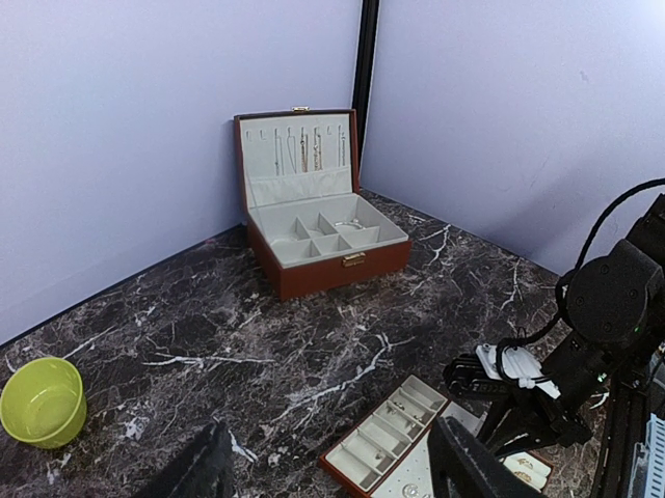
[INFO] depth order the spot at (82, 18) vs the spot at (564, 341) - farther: spot at (82, 18)
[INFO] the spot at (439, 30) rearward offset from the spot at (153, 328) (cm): 21
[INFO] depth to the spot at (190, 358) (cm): 41
